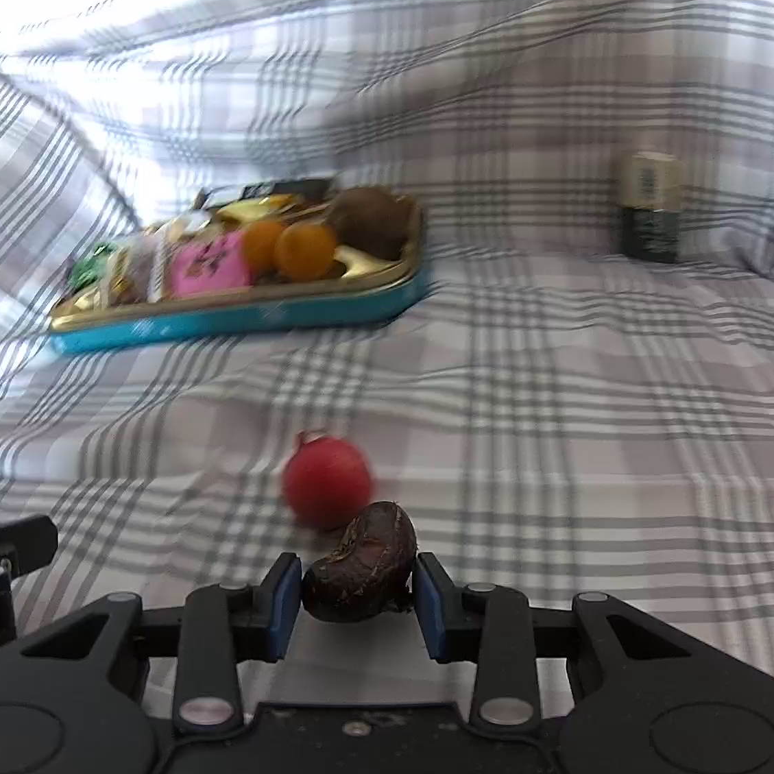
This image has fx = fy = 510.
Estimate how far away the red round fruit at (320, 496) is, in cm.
19.5
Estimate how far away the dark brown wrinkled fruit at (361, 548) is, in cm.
13.8
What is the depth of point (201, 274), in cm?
32.7
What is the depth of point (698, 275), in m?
0.32
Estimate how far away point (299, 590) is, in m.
0.13
